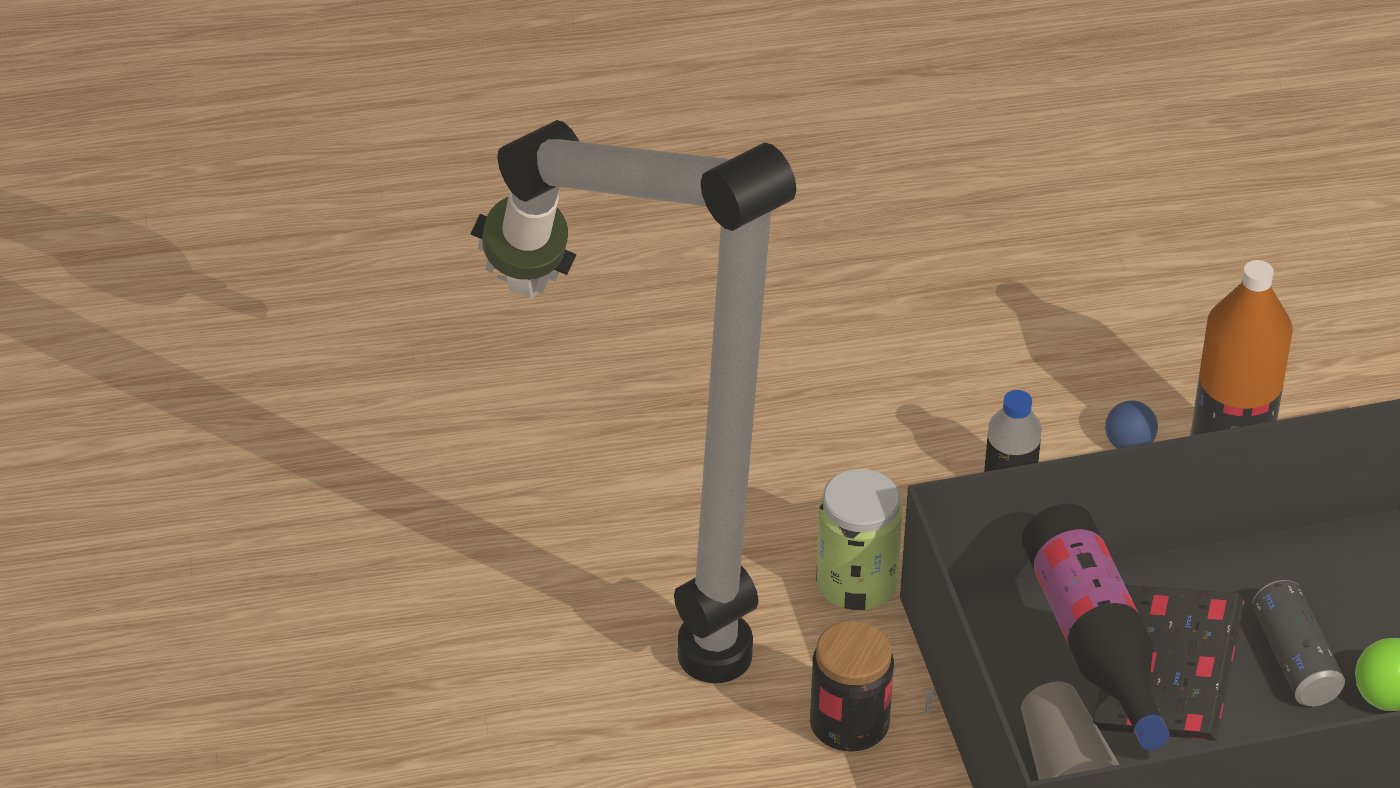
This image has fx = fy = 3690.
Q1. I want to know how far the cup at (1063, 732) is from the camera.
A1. Maybe 3.63 m.

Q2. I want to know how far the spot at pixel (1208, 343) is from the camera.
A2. Maybe 3.82 m.

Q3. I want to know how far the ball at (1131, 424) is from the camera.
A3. Maybe 3.97 m.

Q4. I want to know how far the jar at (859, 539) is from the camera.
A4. Maybe 3.76 m.

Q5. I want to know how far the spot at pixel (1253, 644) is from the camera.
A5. Maybe 3.81 m.

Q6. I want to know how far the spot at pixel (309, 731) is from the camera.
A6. Maybe 3.72 m.

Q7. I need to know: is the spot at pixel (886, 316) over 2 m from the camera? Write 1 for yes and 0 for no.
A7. 1

